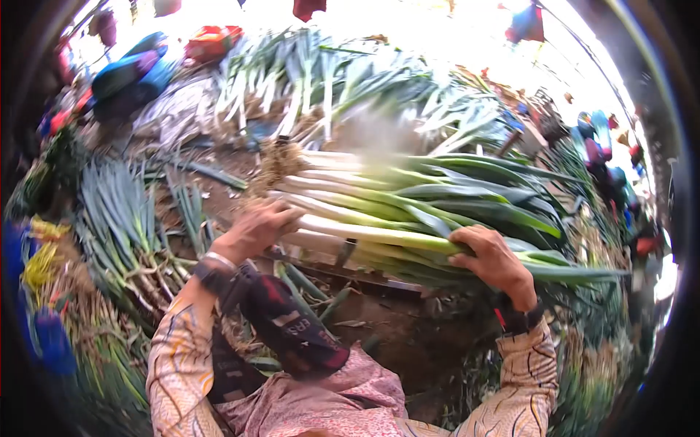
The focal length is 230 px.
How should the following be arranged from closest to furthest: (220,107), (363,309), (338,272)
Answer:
(338,272) → (363,309) → (220,107)

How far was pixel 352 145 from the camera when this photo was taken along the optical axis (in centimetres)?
99.7

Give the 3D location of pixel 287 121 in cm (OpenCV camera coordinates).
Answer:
(-27.6, -43.7, 98.6)

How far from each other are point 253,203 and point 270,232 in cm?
6.9

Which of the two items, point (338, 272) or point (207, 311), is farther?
point (338, 272)

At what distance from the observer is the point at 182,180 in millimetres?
822

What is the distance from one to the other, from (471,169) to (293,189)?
453mm

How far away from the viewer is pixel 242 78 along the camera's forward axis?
1.095 meters

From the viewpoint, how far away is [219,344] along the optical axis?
38.9cm

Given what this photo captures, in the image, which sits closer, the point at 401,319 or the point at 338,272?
the point at 338,272

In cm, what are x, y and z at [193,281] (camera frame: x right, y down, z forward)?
(-21.2, 9.6, 24.9)

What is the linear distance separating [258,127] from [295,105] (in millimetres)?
216

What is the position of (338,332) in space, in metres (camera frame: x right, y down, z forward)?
(-0.023, 0.424, 0.712)

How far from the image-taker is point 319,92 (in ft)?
3.478

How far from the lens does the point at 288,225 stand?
0.367 m

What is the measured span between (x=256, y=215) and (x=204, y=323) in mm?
185

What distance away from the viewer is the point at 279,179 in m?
0.581

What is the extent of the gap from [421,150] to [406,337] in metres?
0.835

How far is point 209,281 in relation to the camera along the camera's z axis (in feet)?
0.853

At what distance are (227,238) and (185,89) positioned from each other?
155.0 centimetres

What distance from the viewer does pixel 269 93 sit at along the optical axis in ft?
3.431

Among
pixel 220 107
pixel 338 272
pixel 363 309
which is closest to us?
pixel 338 272

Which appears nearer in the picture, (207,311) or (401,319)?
(207,311)
